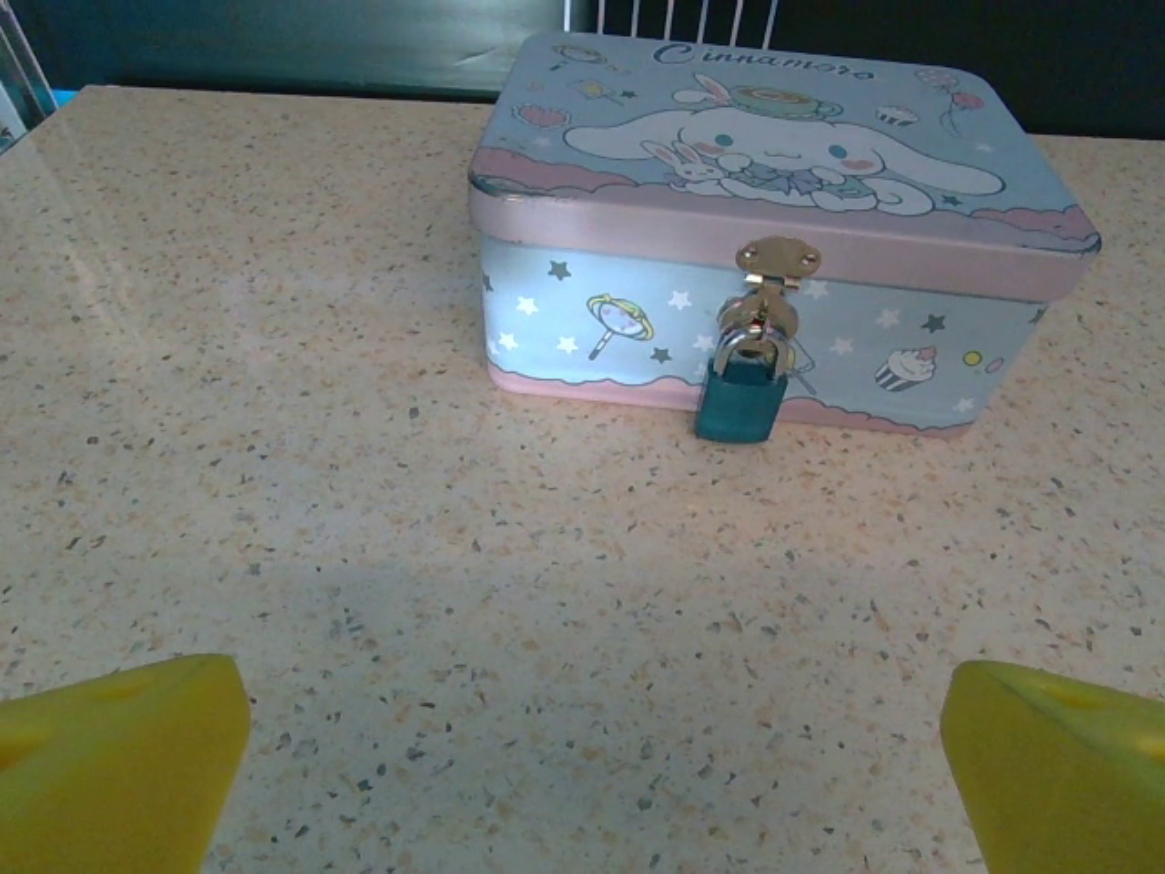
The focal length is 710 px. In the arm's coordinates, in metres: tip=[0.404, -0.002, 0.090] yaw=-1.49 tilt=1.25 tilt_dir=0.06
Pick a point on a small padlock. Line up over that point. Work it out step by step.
Small padlock: pixel (741, 399)
Where the gripper would land: (566, 858)
Offset right in the image ≈ 0.049 m
Offset up in the image ≈ 0.120 m
Image right, in the arm's axes = (cos(yaw), sin(yaw)) = (cos(-1.49), sin(-1.49)) = (0.081, -0.997)
Image up, in the arm's axes = (-sin(yaw), cos(yaw)) = (0.997, 0.081)
Move = offset right × image right + offset up × image up = 0.049 × (0.081, -0.997) + 0.120 × (0.997, 0.081) = (0.124, -0.039) m
New position = tip + move = (0.404, -0.002) + (0.124, -0.039) = (0.528, -0.041) m
Length of the move = √(0.124² + (-0.039)²) = 0.130 m
Lined up before the move (within 0.02 m)? 0.130 ≥ 0.02, so no
